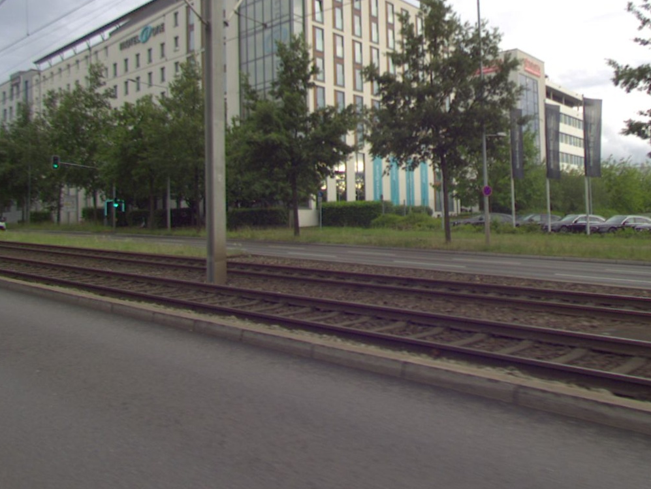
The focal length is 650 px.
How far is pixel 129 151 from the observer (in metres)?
50.9

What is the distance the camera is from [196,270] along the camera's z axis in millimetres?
16853

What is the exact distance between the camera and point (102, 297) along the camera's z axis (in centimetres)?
1214

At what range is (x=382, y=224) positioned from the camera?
49.2m

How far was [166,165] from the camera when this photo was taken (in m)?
47.6

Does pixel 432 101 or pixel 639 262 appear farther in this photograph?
pixel 432 101

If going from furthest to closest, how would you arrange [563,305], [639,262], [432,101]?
[432,101] → [639,262] → [563,305]

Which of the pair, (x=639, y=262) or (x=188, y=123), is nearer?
(x=639, y=262)

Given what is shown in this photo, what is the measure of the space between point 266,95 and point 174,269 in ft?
76.1

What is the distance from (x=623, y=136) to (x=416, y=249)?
1142cm

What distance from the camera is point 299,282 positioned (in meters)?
13.8

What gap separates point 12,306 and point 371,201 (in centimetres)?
5556

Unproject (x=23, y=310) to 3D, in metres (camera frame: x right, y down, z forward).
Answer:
(-4.30, 0.89, 10.09)

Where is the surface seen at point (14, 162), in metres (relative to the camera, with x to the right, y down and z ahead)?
(-35.39, -9.35, 79.62)

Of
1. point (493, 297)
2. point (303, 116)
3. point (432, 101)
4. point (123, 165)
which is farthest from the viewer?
point (123, 165)

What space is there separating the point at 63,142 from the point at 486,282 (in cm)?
5622

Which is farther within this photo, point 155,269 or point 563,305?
point 155,269

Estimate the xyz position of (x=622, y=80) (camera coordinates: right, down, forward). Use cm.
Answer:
(1044, -559, 2154)

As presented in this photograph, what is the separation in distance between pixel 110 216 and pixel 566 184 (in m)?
49.5

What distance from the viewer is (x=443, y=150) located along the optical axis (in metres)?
29.1

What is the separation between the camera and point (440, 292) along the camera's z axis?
12.6m

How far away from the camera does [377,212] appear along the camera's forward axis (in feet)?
178

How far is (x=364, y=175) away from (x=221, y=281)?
51117 mm
